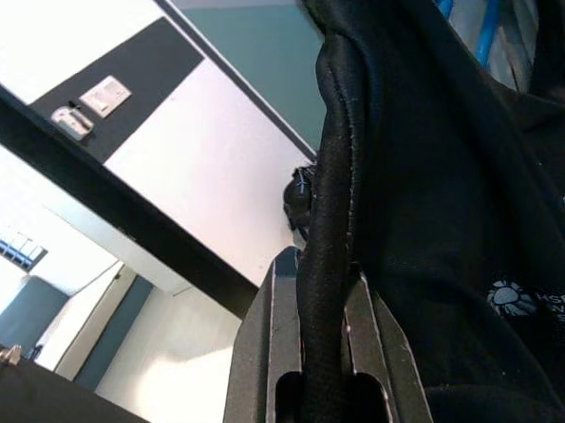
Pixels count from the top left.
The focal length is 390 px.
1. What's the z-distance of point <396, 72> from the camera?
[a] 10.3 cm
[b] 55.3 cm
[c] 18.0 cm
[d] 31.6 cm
[a]
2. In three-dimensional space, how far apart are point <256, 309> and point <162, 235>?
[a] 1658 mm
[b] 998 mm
[b]
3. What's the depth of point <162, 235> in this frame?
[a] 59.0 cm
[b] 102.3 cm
[b]
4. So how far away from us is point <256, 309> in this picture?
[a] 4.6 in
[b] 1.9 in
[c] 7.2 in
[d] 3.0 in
[d]
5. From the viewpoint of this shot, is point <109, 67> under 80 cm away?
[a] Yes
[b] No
[b]
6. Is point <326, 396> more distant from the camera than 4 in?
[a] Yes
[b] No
[b]
